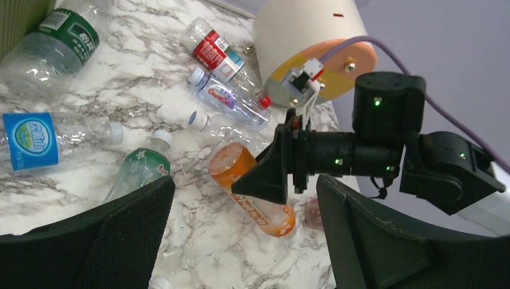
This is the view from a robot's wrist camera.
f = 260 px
Scanning the camera image from right to left, does the cream cylinder near (302, 27) show up later than the gripper?
Answer:
no
If fog creeps into the image from the bottom edge, which of the cream cylinder near (302, 27) or the orange bottle near (233, 161) is swallowed first?
Answer:
the orange bottle
If the gripper pushed the cream cylinder near (302, 27) sideways away from itself, which way would the cream cylinder near (302, 27) slide, right or left, from the camera's view?
Answer:
right
If the picture were mirrored top-to-bottom, would the orange bottle near (233, 161) then sit nearer the bottom edge than the cream cylinder near (302, 27)?
Answer:
no
